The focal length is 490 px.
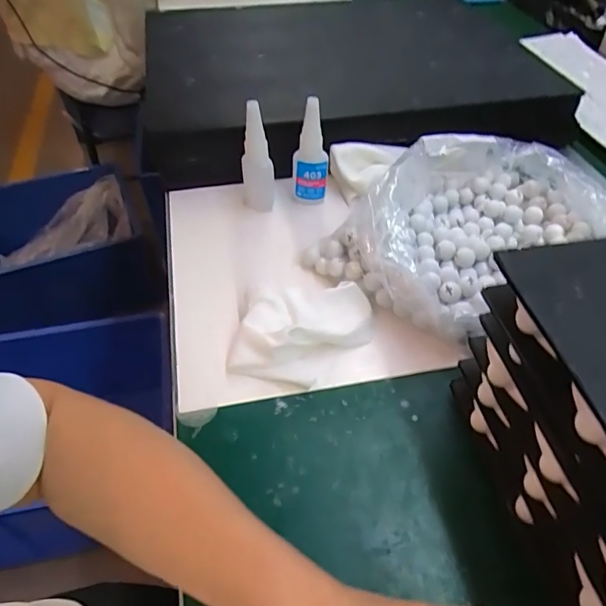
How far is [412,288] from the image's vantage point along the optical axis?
14.95 inches

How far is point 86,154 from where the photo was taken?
178.1 centimetres

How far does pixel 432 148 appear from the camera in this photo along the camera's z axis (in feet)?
1.547

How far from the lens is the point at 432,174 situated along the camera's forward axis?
1.602ft

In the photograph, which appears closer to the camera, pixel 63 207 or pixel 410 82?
pixel 410 82

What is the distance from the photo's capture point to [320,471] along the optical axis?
326 mm

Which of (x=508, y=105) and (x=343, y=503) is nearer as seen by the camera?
(x=343, y=503)

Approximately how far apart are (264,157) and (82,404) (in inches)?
10.90

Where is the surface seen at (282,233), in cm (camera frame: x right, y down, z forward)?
(-2.2, -7.3, 51.9)

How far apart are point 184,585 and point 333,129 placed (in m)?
0.412

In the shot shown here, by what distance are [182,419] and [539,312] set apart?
0.783 feet

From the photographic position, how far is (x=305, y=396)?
0.362 m

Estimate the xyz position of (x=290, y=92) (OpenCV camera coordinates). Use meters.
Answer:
(-0.014, -0.237, 0.558)

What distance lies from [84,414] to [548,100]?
56.6 centimetres

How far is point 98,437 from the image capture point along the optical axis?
0.977 feet

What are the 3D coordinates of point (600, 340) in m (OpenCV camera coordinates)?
(0.140, 0.018, 0.232)

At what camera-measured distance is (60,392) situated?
0.321 meters

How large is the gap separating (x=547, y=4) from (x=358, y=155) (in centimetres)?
66.1

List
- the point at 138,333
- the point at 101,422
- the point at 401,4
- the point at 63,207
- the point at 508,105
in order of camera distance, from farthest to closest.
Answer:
the point at 63,207 > the point at 138,333 > the point at 401,4 > the point at 508,105 > the point at 101,422

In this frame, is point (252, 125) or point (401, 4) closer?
point (252, 125)

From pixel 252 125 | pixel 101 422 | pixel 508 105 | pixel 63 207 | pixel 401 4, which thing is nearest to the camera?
pixel 101 422

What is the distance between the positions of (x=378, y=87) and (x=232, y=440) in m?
0.649

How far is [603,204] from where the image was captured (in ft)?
1.308
